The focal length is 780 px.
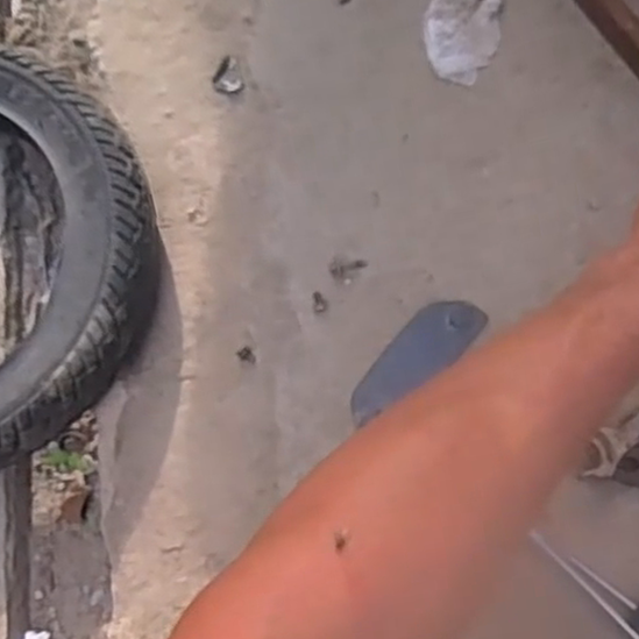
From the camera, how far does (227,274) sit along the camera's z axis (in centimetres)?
69.1

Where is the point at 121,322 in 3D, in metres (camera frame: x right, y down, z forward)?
(-0.149, 0.007, 0.640)

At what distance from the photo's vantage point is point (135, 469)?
2.152ft

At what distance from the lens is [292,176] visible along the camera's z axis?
69.6 cm

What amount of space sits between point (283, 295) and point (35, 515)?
287 mm

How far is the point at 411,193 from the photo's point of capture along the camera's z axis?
26.02 inches

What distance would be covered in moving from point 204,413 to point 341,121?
269mm

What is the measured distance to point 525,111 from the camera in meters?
0.66

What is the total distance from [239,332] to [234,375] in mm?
36

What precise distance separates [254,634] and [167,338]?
0.47 m

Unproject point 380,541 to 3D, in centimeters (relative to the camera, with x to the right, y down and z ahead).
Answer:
(2.1, 7.7, 26.4)

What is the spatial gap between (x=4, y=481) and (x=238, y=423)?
204 mm

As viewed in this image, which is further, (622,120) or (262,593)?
(622,120)

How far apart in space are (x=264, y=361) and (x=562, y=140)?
0.30m

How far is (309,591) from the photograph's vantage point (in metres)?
0.25

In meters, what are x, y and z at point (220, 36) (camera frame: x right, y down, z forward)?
(-0.080, -0.239, 0.753)

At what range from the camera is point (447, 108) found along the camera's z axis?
0.68 meters

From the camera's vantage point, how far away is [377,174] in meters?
0.67

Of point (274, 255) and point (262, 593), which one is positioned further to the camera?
point (274, 255)

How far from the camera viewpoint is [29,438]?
63.1 cm

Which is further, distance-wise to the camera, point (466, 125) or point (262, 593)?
point (466, 125)
